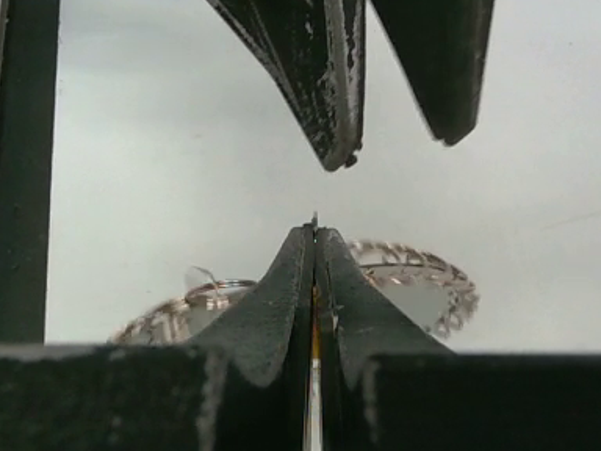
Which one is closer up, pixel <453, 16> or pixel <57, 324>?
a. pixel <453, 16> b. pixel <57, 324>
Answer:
a
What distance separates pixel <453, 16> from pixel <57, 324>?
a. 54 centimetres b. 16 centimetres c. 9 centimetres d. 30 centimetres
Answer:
d
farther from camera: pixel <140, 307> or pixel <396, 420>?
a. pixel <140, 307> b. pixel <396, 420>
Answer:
a
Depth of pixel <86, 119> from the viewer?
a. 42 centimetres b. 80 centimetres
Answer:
a
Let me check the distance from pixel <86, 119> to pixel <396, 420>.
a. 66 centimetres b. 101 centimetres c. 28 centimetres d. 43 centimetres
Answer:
d
